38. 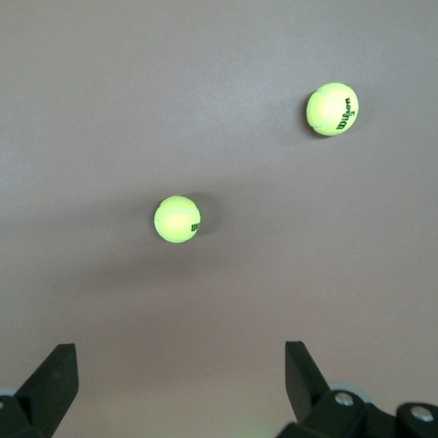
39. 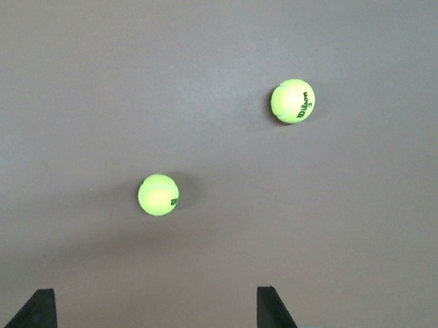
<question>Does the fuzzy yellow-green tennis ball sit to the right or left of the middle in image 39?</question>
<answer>right</answer>
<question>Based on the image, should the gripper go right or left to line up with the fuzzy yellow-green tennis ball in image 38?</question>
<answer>right</answer>
